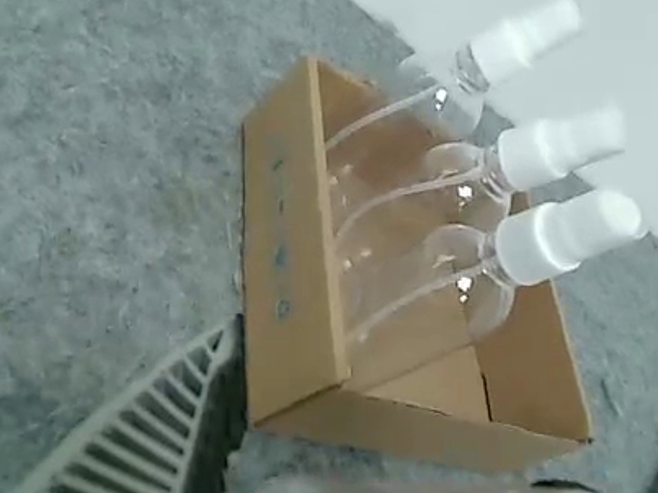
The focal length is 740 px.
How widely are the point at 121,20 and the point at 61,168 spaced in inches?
3.29

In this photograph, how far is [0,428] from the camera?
0.648 feet

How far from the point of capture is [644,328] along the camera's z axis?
0.446m

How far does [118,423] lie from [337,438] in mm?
166

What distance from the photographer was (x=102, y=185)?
252 millimetres

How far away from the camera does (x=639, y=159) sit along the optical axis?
1.712ft

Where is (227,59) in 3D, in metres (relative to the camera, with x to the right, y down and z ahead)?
(-0.044, -0.082, 0.324)

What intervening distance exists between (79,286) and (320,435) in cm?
9.3

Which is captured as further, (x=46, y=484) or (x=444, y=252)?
(x=444, y=252)

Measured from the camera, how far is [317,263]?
0.238 m

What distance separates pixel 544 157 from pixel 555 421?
108mm

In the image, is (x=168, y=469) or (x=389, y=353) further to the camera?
(x=389, y=353)

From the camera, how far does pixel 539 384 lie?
12.18 inches

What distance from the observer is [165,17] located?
12.36 inches

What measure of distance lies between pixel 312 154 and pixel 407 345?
0.075 m

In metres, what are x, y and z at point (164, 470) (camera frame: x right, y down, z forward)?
(-0.021, 0.029, 0.094)

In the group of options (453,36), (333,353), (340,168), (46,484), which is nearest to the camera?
(46,484)

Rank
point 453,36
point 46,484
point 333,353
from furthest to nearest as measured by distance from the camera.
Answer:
point 453,36
point 333,353
point 46,484

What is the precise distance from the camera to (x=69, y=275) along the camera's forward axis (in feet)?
0.753

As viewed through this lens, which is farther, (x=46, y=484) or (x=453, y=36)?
(x=453, y=36)

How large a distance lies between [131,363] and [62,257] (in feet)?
0.129

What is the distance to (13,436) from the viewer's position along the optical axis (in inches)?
7.80

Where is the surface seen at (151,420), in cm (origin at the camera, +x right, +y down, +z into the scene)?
(-2.4, 2.4, 10.1)
